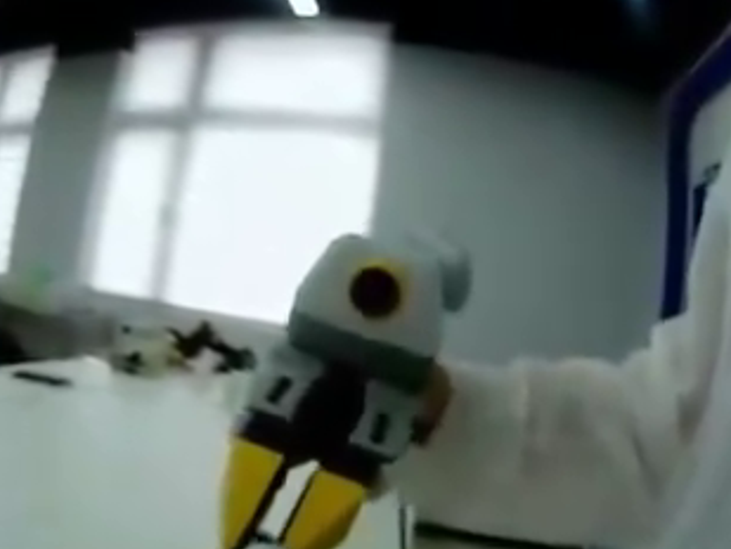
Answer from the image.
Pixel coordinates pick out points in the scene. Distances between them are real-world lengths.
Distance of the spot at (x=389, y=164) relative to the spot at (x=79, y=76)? The real-world distance between the spot at (x=79, y=76) and the spot at (x=389, y=164) is approximately 7.0 feet.
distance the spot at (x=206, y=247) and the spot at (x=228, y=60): The segment joining the spot at (x=206, y=247) and the spot at (x=228, y=60) has a length of 3.8 feet.
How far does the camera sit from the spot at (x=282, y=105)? The range from the camera to the spot at (x=282, y=105) is 8.8 feet.
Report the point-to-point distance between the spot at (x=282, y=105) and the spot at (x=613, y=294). The spot at (x=282, y=105) and the spot at (x=613, y=294) sit about 6.7 feet from each other.
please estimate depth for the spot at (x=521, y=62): By my estimate, the spot at (x=521, y=62) is 8.6 feet from the camera.
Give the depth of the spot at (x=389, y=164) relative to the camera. The distance between the lens and the spot at (x=389, y=164) is 8.6 feet.
